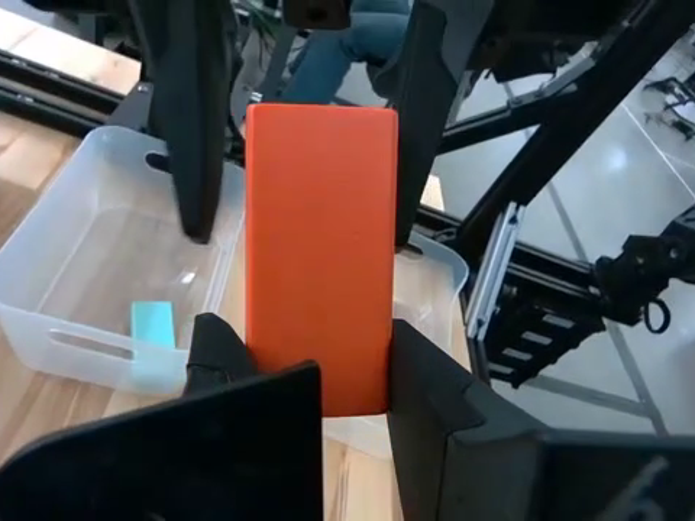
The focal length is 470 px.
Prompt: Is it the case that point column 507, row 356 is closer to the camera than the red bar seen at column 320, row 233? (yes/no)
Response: No

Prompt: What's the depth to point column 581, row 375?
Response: 1929 mm, roughly.

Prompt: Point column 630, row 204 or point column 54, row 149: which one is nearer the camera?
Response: The nearer one is point column 54, row 149.

